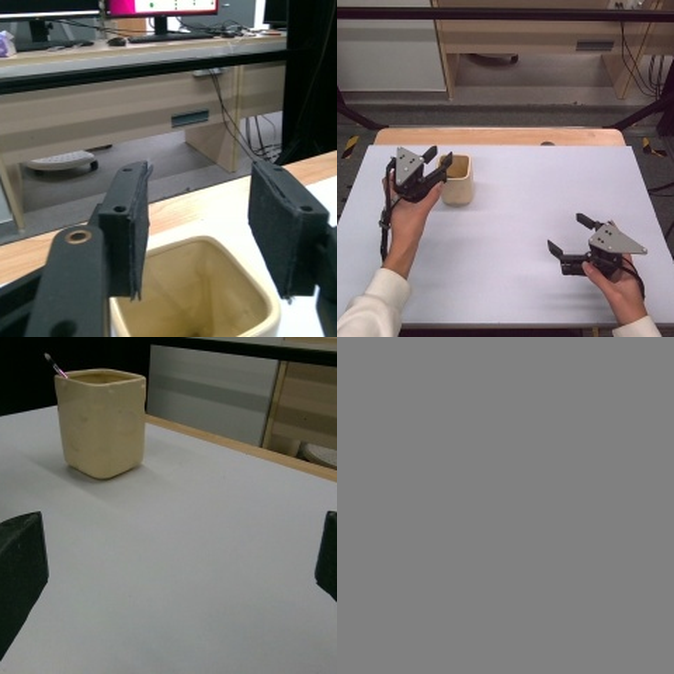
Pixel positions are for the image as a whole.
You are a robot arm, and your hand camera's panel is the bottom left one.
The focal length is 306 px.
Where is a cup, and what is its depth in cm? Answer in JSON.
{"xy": [100, 421], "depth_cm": 31.9}
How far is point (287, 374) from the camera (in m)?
1.346
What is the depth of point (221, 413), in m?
1.593
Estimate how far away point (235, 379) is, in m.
1.468
